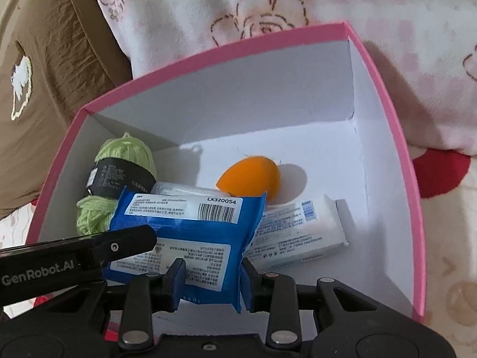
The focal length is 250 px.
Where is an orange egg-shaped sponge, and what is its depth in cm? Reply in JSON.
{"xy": [249, 176], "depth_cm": 19.8}
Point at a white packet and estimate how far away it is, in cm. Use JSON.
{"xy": [305, 230], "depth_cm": 17.2}
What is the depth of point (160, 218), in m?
0.158
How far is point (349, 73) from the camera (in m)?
0.160
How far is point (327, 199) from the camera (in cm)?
17.5
